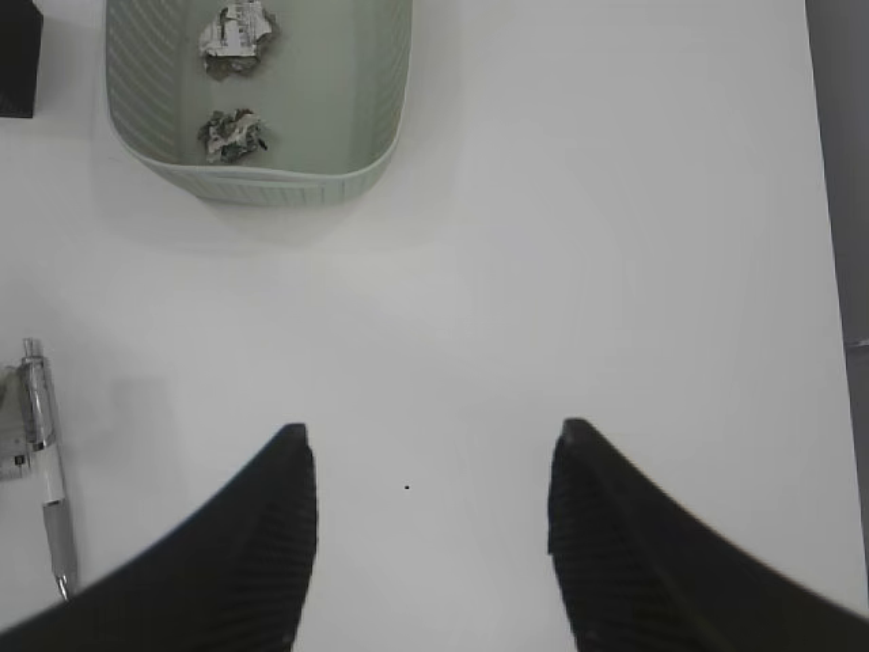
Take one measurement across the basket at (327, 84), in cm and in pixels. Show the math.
True span ≈ 15.1 cm
Opposite edges: (109, 103), (403, 103)
Apparent span = 403 - 109 = 294 px
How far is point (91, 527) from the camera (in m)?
0.388
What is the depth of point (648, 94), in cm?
47.1
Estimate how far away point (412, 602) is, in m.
0.402
